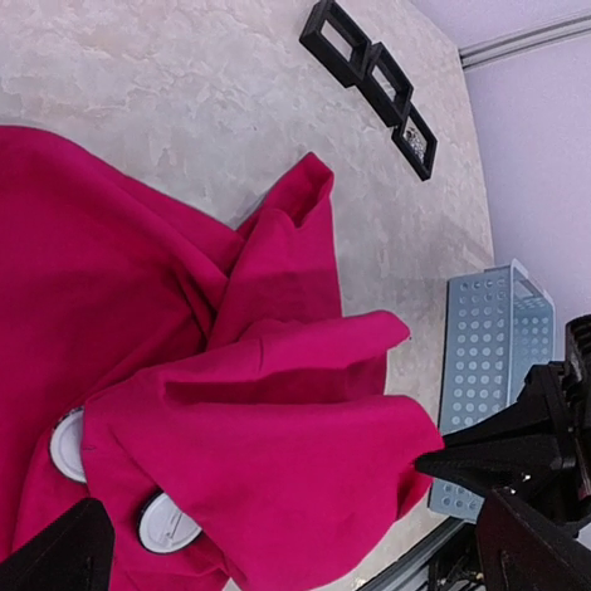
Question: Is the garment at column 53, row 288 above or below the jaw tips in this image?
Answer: above

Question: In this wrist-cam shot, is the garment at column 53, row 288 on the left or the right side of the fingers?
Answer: left

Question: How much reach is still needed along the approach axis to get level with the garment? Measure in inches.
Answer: approximately 4.7 inches

